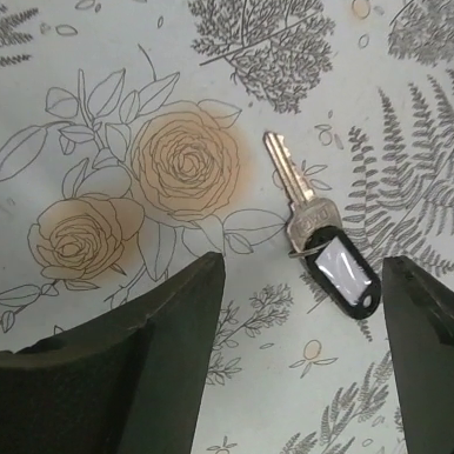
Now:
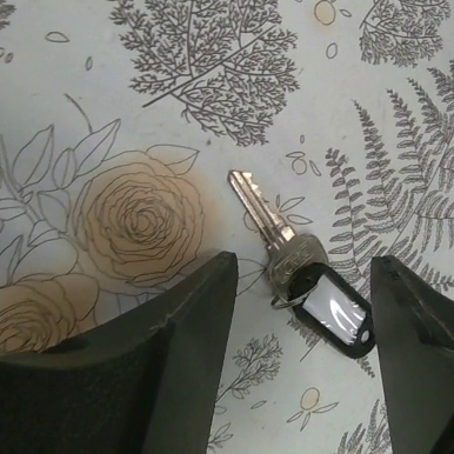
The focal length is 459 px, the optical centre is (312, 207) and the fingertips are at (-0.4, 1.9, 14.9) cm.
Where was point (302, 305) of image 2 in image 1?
[315, 260]
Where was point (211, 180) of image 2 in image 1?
[248, 137]
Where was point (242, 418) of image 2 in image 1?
[251, 355]
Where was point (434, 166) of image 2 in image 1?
[444, 157]
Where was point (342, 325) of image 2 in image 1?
[349, 286]
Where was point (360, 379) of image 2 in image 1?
[359, 340]
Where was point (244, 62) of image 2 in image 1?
[287, 40]
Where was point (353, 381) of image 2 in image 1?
[352, 341]
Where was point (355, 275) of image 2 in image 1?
[364, 244]
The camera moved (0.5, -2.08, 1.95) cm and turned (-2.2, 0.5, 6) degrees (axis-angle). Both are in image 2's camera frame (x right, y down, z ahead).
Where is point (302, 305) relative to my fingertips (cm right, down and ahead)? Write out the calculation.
Match in image 1: (315, 260)
Lens distortion: small
Without the rotation = (315, 260) rotated by (2.2, -0.5, -6) degrees = (316, 242)
Shift in y = 242 - 305 = -63 px
Pixels from centre = 242 - 207 = 35 px
Depth = (focal length * move down - pixels from centre * move ahead) / shift = (459 * (-2.08) - 35 * 1.95) / (-63) = (-954.72 - 68.25) / (-63) = -1022.97 / (-63) = 16.2 cm
Right of the camera = (x - centre x) * depth / focal length = (302 - 312) * 16.2 / 459 = -0.4 cm
Down from the camera = (y - centre y) * depth / focal length = (305 - 207) * 16.2 / 459 = 3.5 cm
From the fingertips = (right, down, depth) - fingertips = (-0.4, 3.5, 16.2) - (-0.4, 1.9, 14.9) = (0.0, 1.6, 1.3) cm
Would closing now pinch that exact spot? no
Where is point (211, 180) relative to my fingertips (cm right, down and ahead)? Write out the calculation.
Match in image 1: (248, 137)
Lens distortion: small
Without the rotation = (248, 137) rotated by (2.2, -0.5, -6) degrees = (236, 126)
Shift in y = 126 - 180 = -54 px
Pixels from centre = 126 - 207 = -81 px
Depth = (focal length * move down - pixels from centre * move ahead) / shift = (459 * (-2.08) - (-81) * 1.95) / (-54) = (-954.72 - (-157.95)) / (-54) = -796.77 / (-54) = 14.8 cm
Right of the camera = (x - centre x) * depth / focal length = (211 - 312) * 14.8 / 459 = -3.3 cm
Down from the camera = (y - centre y) * depth / focal length = (180 - 207) * 14.8 / 459 = -0.9 cm
From the fingertips = (right, down, depth) - fingertips = (-3.3, -0.9, 14.8) - (-0.4, 1.9, 14.9) = (-2.9, -2.8, -0.1) cm
Would closing now pinch that exact spot? no
